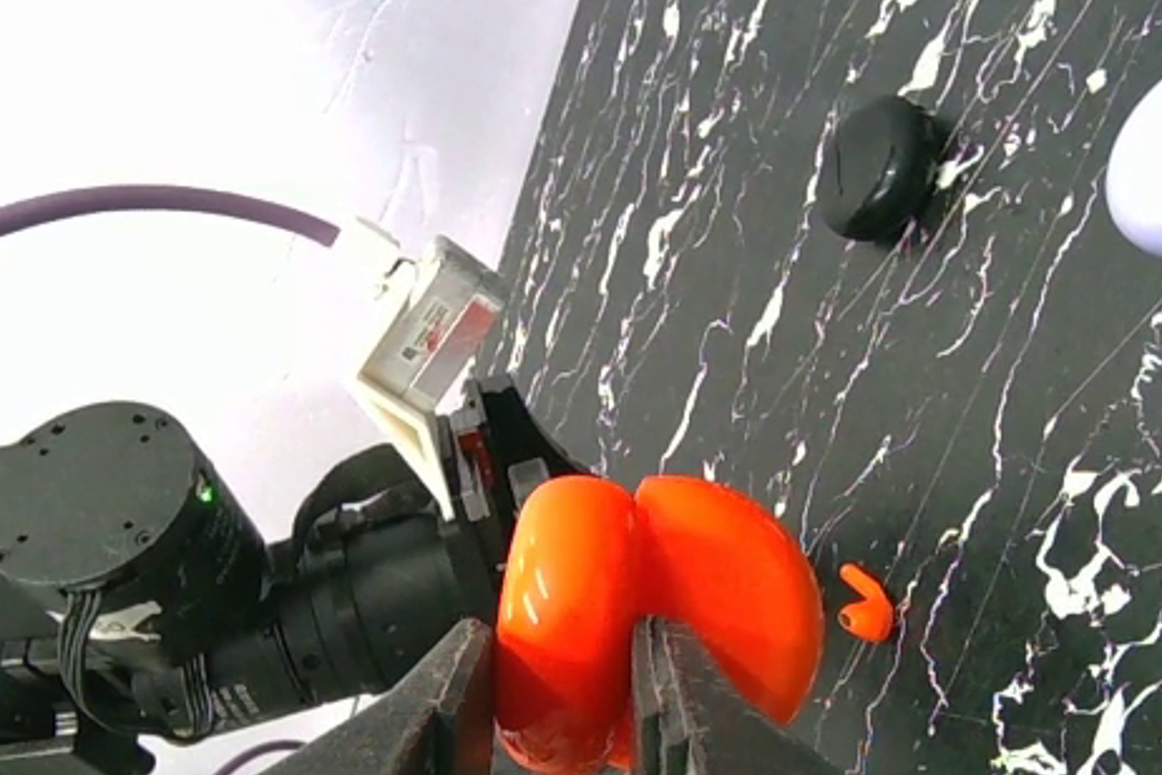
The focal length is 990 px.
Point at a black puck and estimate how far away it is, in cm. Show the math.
Position in the image: (879, 162)
Edge pixels: (861, 241), (894, 96)
Apparent size = √((894 - 861)² + (241 - 96)²) = 149 px
Physical size ≈ 4.8 cm
Distance = focal length · physical size / apparent size = 990 · 4.8 / 149 = 31.9 cm
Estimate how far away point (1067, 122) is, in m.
0.288
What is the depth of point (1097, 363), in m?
0.265
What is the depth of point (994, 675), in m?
0.277
